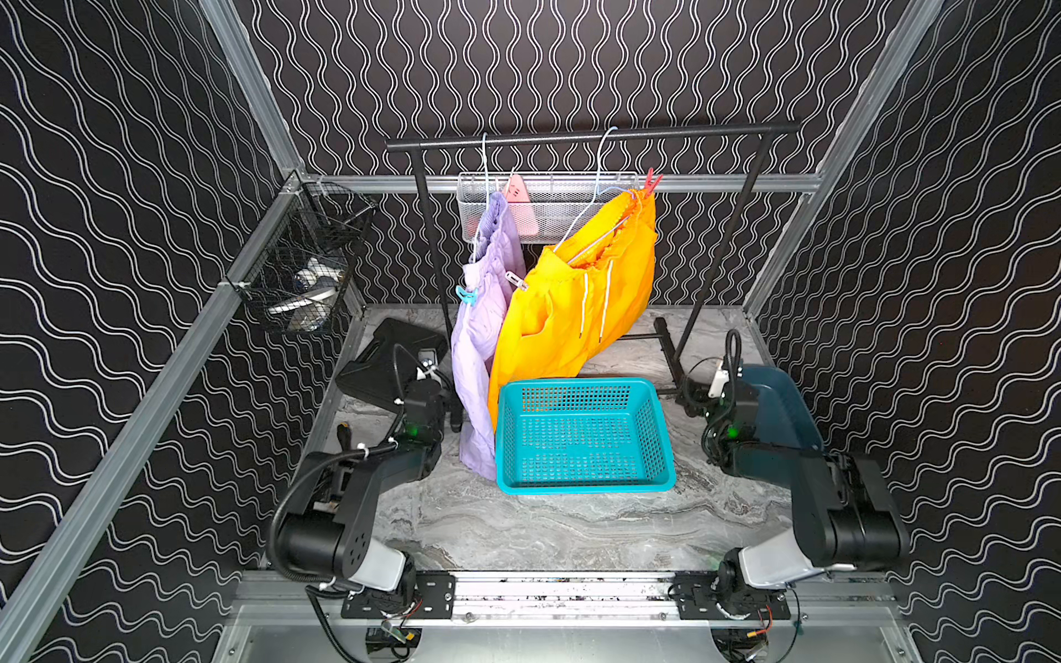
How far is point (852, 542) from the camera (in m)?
0.448
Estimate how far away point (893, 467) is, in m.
0.762
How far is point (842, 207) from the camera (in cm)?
89.9
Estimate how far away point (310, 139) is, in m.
0.891
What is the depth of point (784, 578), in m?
0.578
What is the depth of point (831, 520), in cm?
46.0
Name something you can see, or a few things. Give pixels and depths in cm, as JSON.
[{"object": "white clothespin", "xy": [509, 275], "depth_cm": 62.9}, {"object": "orange shorts", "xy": [580, 299], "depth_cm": 80.1}, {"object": "red clothespin", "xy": [651, 185], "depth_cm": 79.1}, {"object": "teal clothespin", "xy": [466, 296], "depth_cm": 57.5}, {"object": "lilac shorts", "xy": [474, 325], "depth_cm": 62.7}, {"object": "black wire basket", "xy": [294, 282], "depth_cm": 86.2}]
